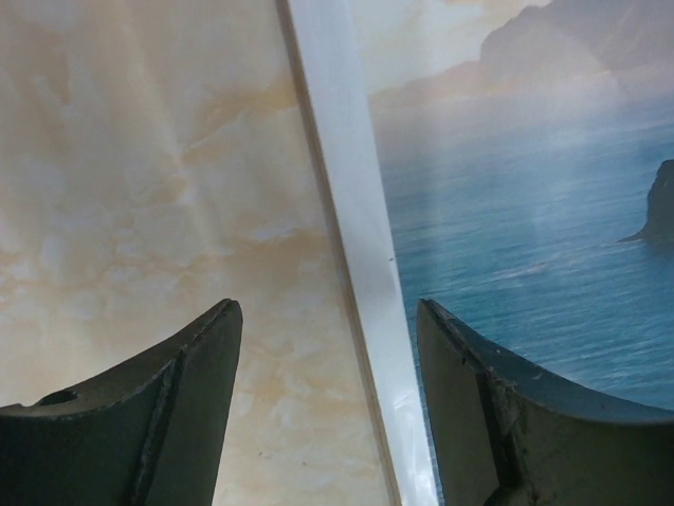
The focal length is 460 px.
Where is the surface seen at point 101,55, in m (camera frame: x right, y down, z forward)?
(-0.072, -0.060, 0.136)

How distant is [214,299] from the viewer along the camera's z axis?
6.62 inches

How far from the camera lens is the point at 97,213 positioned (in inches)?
6.08

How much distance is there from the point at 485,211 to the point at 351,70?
65mm

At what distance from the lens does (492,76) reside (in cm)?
14.3

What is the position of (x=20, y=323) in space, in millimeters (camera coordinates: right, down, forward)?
(-120, 27, 168)

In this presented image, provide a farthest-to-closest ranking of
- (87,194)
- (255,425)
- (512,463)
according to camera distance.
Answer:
1. (255,425)
2. (87,194)
3. (512,463)

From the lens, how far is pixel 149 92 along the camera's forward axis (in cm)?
14.1

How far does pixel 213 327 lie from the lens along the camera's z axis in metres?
0.118

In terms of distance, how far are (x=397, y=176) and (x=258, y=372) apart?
0.306 feet

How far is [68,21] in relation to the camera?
133 mm

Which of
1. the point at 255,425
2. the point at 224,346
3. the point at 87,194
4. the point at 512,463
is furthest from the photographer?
the point at 255,425

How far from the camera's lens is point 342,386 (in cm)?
18.5

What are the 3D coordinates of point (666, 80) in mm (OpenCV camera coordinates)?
(104, -55, 146)

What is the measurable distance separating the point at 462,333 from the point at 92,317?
135mm

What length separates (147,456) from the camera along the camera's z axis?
0.241 ft

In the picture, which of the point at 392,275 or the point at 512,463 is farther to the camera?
the point at 392,275

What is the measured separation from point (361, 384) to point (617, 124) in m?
0.130

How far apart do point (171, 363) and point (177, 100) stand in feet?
0.289

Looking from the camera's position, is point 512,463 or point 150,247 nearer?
point 512,463

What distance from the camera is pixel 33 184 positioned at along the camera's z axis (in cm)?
15.0

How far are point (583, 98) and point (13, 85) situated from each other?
0.589 ft

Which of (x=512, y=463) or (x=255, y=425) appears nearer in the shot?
(x=512, y=463)
